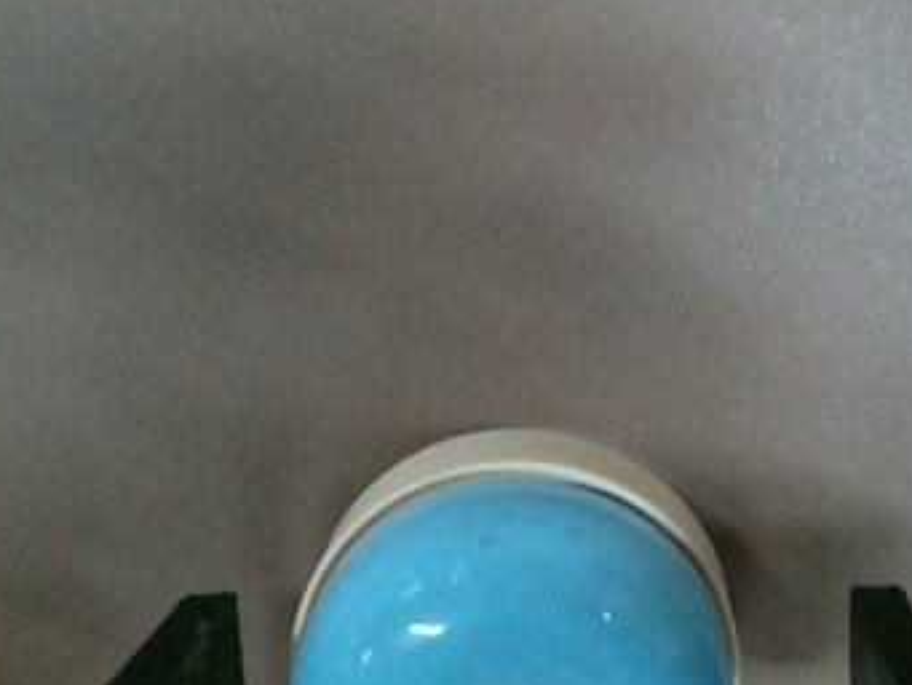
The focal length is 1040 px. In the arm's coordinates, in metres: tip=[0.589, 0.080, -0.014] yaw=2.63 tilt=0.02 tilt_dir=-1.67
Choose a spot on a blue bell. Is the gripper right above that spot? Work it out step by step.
Blue bell: at (514, 659)
Going straight down, the gripper lands at: (544, 608)
Offset right in the image ≈ 0.000 m
Offset up in the image ≈ 0.015 m (measured parallel to the ground, though from here the point appears below the landing spot)
Image right, in the arm's axes = (cos(yaw), sin(yaw)) = (cos(2.63), sin(2.63)) = (-0.872, 0.490)
Image up, in the arm's axes = (-sin(yaw), cos(yaw)) = (-0.490, -0.872)
Move = offset right * image right + offset up * image up = 0.000 * (-0.872, 0.490) + 0.015 * (-0.490, -0.872) = (-0.007, -0.013) m
Target = tip + move = (0.589, 0.080) + (-0.007, -0.013) = (0.582, 0.067) m
Distance to move = sqrt((-0.007)^2 + (-0.013)^2) = 0.015 m
Lined up (within 0.02 m)? 0.015 < 0.02, so yes
